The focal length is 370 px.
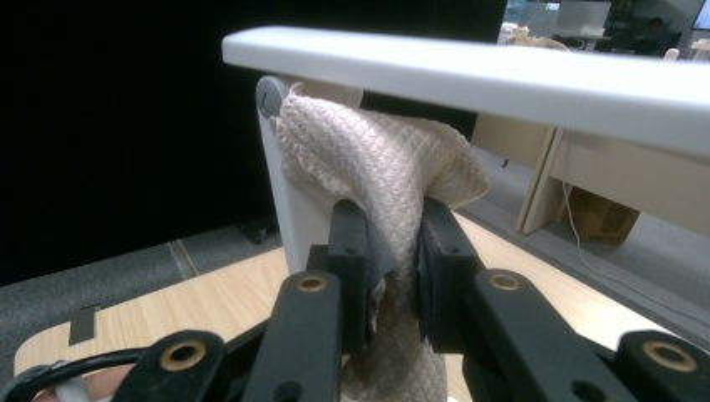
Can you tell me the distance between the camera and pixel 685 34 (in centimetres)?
358.6

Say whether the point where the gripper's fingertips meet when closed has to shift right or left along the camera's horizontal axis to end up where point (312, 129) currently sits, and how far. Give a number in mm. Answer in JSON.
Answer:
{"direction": "left", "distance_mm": 20}

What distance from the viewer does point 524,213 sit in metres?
1.78

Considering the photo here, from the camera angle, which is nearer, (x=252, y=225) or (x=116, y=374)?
(x=116, y=374)

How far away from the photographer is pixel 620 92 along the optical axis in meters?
0.07

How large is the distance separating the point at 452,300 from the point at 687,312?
189.8 centimetres

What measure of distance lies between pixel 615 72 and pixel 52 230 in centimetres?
138.9

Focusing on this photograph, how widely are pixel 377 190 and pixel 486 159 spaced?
275.8cm

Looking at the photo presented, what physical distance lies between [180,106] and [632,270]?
1.95m

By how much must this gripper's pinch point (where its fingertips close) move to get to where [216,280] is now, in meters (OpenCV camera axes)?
(-0.180, 0.093, 0.341)

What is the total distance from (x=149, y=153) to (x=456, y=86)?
1226mm

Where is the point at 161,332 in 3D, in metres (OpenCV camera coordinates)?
(-0.201, 0.138, 0.378)

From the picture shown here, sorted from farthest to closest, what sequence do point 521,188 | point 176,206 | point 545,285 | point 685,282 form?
point 521,188, point 685,282, point 176,206, point 545,285

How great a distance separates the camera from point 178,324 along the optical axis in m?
0.39

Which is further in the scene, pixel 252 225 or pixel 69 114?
pixel 252 225

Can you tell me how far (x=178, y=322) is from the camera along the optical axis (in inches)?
15.42

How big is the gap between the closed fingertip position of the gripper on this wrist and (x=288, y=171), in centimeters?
3.3

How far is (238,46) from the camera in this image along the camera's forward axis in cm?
13.1

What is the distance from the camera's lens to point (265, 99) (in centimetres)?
10.7

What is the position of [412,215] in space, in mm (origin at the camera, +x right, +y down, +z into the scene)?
(14, 4, 91)

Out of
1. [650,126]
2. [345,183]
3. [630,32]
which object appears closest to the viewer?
[650,126]

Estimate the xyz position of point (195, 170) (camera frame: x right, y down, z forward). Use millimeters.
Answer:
(-534, -104, 1220)

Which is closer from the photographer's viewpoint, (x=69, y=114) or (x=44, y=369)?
(x=44, y=369)

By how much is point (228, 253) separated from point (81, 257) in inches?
20.44

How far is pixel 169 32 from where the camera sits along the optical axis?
99.9 cm

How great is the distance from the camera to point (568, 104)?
0.08 m

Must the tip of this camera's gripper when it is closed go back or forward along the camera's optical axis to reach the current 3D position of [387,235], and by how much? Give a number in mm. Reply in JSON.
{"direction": "back", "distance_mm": 23}
